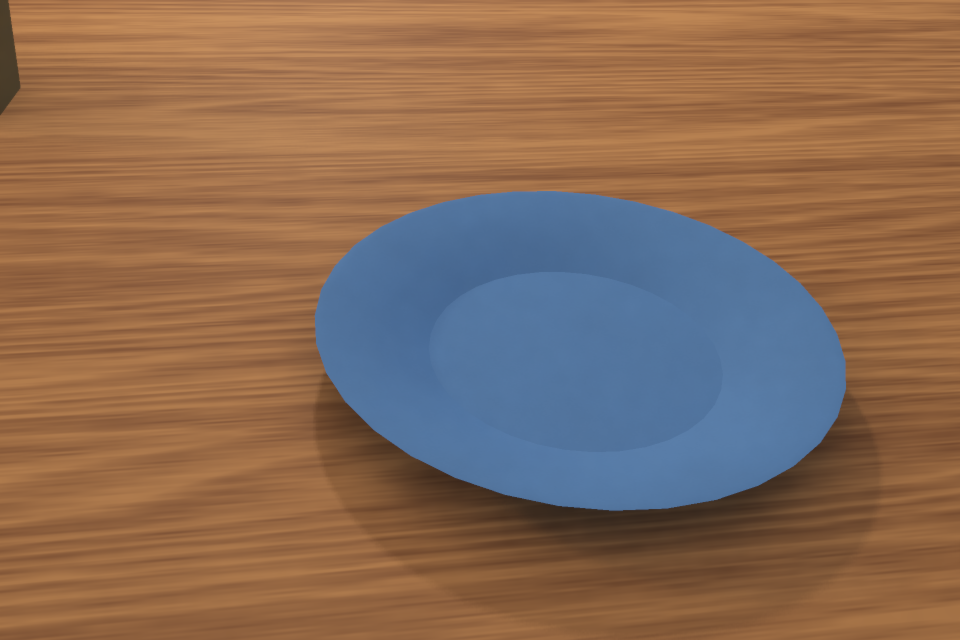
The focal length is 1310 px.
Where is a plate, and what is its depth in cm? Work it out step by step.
Pixel: (580, 350)
Edge pixels: (317, 304), (842, 397)
Span in the image = sqrt((842 - 317)**2 + (397 - 304)**2) = 533 px
Physical span ~ 17.8 cm
Depth = focal length * physical span / span in the image = 1310 * 17.8 / 533 = 43.7 cm
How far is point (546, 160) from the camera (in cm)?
57.7
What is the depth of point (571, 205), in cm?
51.7
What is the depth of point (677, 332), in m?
0.47
